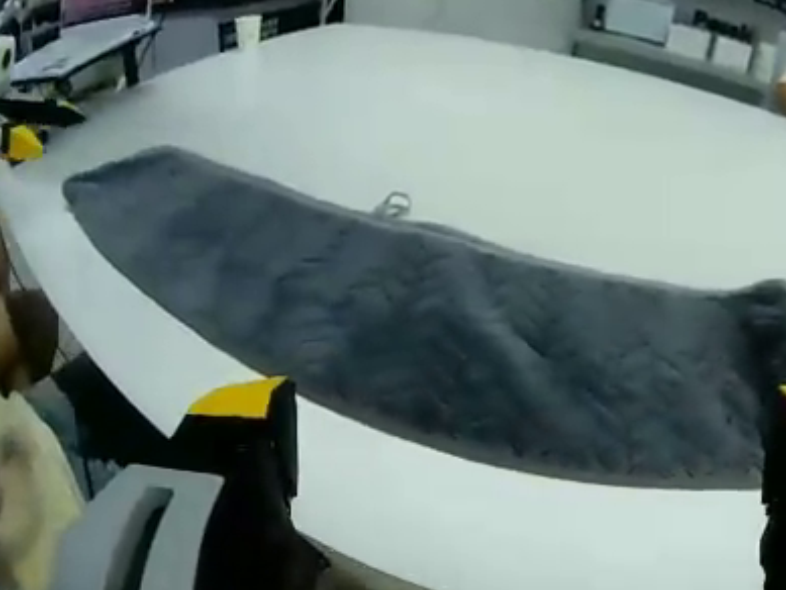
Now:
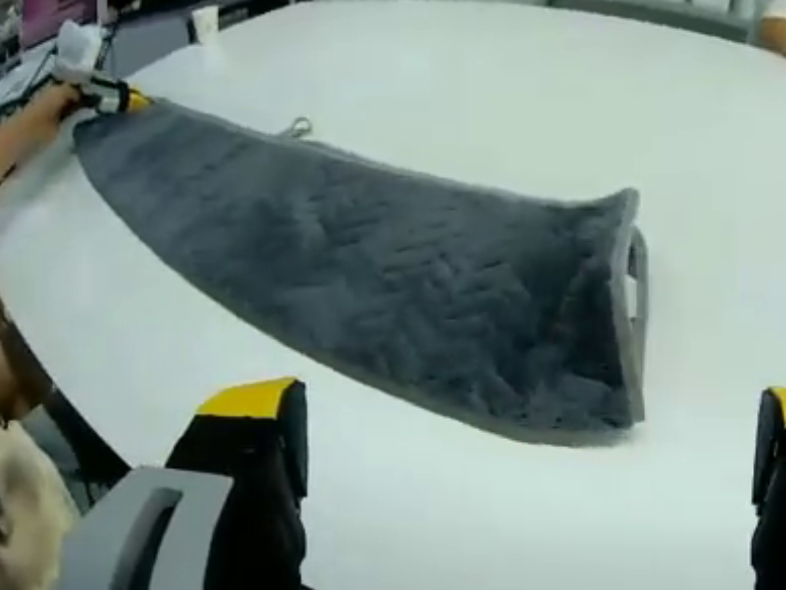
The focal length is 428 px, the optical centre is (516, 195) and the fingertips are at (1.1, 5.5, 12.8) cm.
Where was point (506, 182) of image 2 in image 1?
[526, 241]
